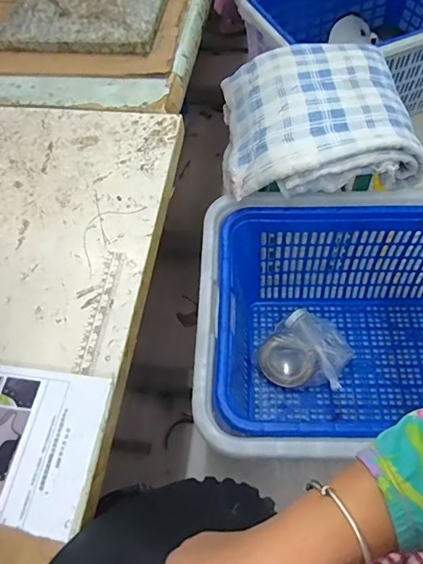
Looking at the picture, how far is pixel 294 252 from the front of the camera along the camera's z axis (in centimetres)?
116.6

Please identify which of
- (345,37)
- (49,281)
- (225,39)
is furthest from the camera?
(225,39)

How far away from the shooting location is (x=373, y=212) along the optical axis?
105.6 cm

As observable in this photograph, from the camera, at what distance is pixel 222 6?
73.14 inches

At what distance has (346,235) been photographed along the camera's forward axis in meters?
1.110

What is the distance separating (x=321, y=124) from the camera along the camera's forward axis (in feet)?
3.152

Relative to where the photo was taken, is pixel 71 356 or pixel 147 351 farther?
pixel 147 351

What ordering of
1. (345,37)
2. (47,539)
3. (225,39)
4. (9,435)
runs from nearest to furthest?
(47,539), (9,435), (345,37), (225,39)

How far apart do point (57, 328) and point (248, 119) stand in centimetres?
71.7

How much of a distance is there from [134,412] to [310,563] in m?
0.956

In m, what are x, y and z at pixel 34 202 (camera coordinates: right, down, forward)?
(-0.252, -0.114, 0.642)

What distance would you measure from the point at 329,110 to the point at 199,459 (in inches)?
34.63

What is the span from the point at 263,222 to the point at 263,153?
17.7cm

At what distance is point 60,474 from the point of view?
1.512 ft

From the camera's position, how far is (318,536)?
29.8 centimetres

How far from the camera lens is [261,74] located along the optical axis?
1.090 meters

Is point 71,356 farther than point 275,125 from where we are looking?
No

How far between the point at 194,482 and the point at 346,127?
0.777 metres

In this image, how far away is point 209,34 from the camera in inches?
76.52

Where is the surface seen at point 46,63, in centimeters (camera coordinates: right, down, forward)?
(-30.0, -39.9, 80.1)

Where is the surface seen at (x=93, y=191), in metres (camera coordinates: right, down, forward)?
(-0.170, -0.131, 0.644)

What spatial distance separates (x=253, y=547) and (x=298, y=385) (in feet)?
2.947

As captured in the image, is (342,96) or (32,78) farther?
(342,96)
